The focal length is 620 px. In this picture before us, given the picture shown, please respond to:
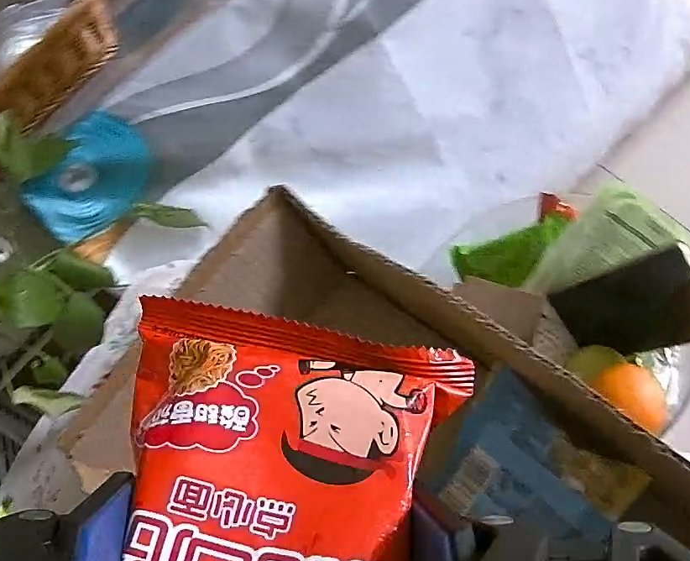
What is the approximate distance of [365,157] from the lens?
22.32 inches

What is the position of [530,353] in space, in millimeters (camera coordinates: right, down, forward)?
(72, 27, 233)

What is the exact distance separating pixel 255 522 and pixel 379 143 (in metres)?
0.482

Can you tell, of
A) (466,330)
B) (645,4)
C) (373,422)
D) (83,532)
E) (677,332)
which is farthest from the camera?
(645,4)

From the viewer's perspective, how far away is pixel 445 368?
144mm

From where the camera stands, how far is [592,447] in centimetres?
23.6

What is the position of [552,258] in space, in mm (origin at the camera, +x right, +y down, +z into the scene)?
(178, -21, 514)

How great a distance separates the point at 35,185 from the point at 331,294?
0.250m

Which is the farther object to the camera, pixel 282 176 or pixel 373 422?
pixel 282 176

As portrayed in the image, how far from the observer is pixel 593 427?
0.745 feet

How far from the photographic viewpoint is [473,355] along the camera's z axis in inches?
12.03

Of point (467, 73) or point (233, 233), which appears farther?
point (467, 73)

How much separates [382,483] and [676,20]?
0.741 m

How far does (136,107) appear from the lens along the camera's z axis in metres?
0.443

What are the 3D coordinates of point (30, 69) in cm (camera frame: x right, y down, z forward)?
(-24.9, -17.9, 44.4)

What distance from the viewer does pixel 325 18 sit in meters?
0.471

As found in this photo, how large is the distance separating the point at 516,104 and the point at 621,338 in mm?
265

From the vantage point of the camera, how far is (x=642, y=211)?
457 mm

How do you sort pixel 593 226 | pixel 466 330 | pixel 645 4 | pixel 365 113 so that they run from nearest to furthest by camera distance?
pixel 466 330 < pixel 593 226 < pixel 365 113 < pixel 645 4

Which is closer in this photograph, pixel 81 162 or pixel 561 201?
pixel 81 162

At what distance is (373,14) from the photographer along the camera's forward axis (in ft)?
1.597

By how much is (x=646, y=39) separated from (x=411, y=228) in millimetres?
369

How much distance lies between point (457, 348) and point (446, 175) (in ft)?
1.093
